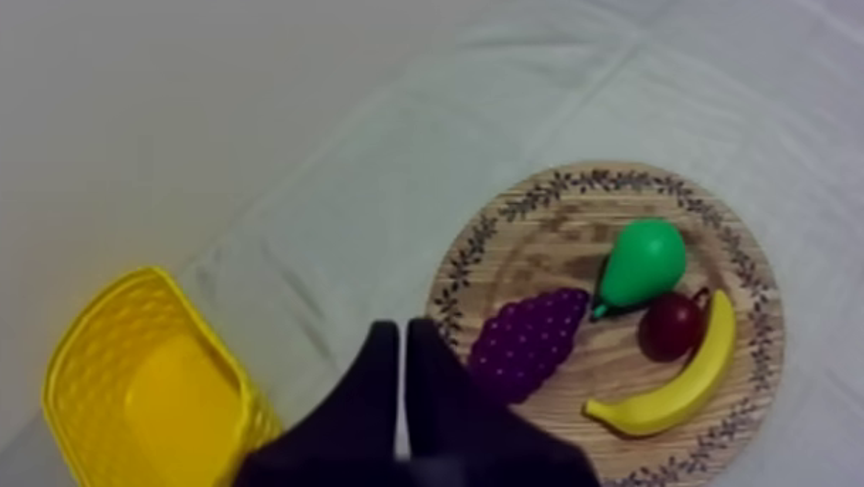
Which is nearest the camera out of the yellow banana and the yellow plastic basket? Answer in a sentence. The nearer one is the yellow banana.
